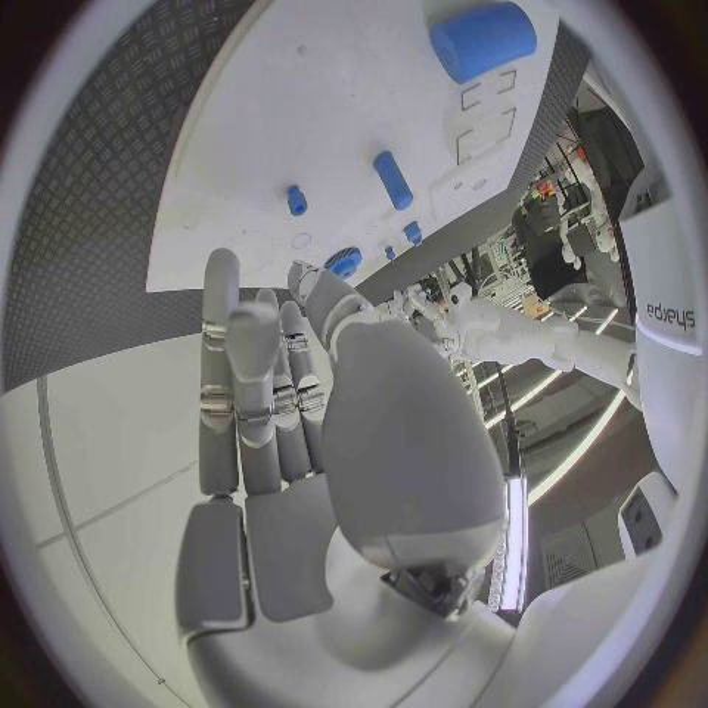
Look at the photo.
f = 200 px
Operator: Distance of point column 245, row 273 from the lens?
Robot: About 19.9 centimetres.
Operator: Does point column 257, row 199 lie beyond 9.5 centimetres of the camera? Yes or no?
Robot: Yes.
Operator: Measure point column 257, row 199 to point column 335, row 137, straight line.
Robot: About 6.7 centimetres.
